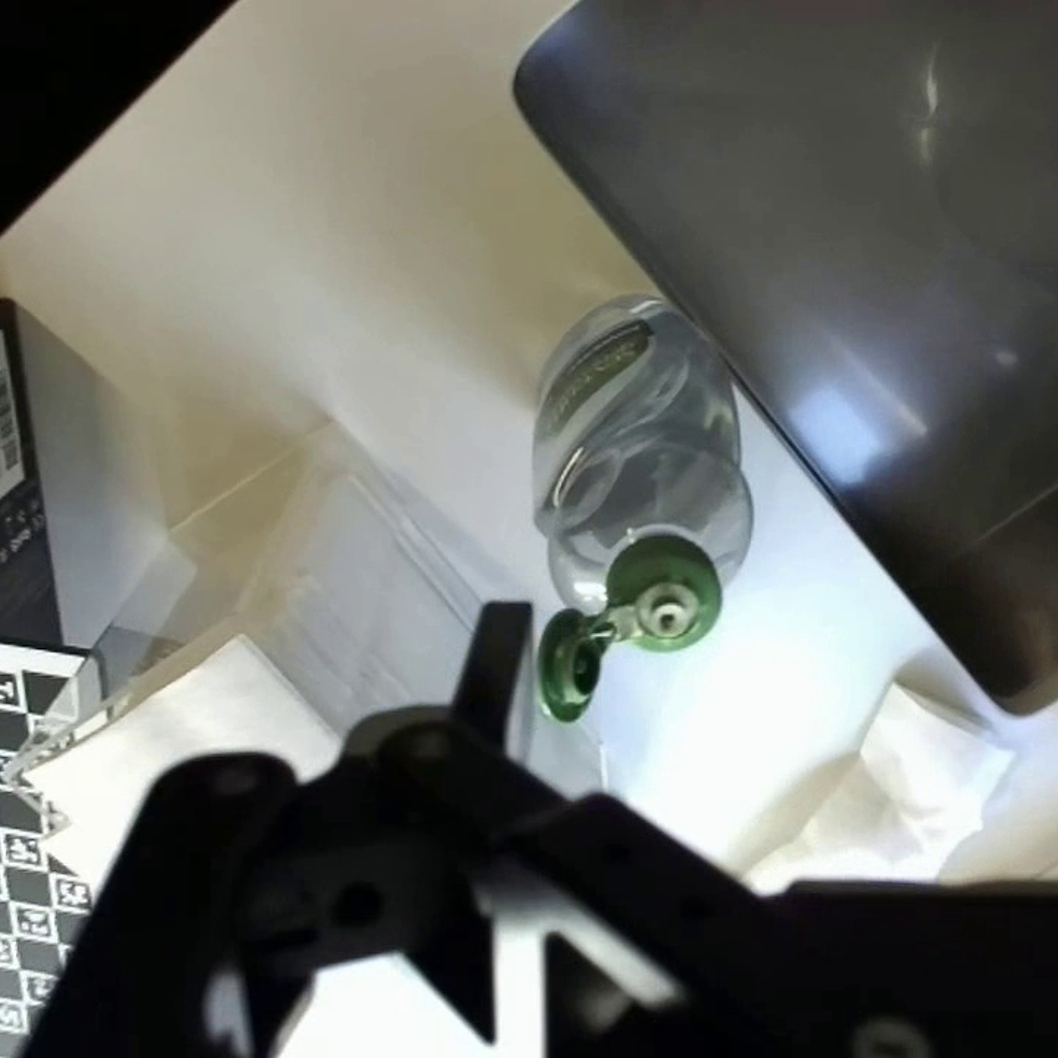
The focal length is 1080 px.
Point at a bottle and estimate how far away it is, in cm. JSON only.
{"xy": [645, 504], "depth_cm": 30.5}
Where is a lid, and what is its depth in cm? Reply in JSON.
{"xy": [659, 614], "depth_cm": 27.4}
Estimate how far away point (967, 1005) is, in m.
0.082
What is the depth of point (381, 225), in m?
0.446
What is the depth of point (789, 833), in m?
0.599
